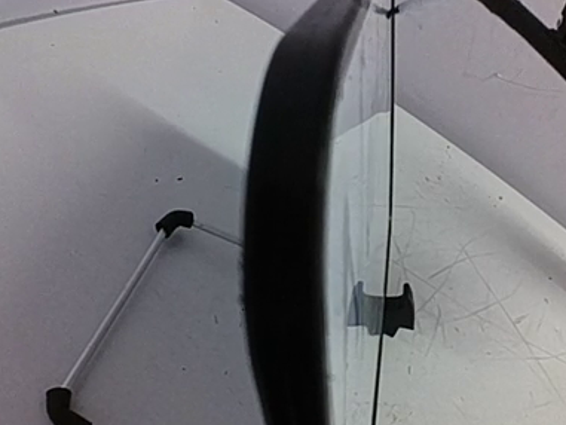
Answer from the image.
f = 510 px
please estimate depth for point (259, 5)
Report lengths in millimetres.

744

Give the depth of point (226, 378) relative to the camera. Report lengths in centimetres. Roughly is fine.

25

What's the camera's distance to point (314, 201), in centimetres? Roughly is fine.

4

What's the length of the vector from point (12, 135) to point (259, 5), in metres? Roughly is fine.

0.52

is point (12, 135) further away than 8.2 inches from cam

Yep.

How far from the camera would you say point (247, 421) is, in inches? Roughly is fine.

9

